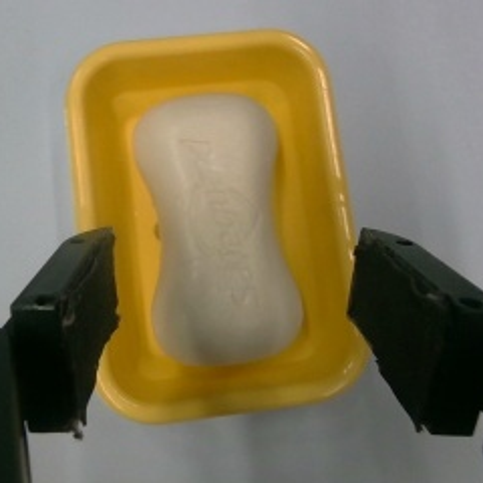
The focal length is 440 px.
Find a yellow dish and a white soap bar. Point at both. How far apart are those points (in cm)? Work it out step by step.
Yellow dish: at (214, 61), depth ≈ 15.7 cm
White soap bar: at (222, 228), depth ≈ 13.8 cm
Offset across the image ≈ 6.1 cm
Depth offset = 15.7 - 13.8 = 1.9 cm
Total distance = √(offset across the image² + depth offset²) = √(6.1² + 1.9²) = 6.4 cm
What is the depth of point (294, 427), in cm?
17.4
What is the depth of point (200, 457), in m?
0.171
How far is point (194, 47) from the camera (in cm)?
15.1
